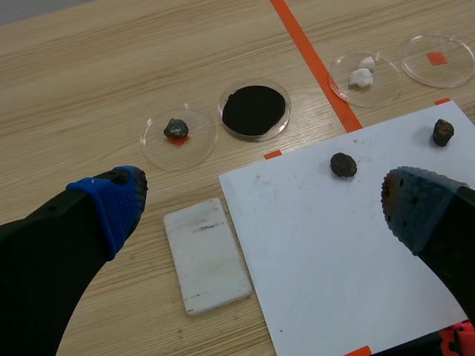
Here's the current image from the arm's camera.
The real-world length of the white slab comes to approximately 10 cm.
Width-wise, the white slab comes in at 6 cm.
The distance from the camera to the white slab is 29 cm.
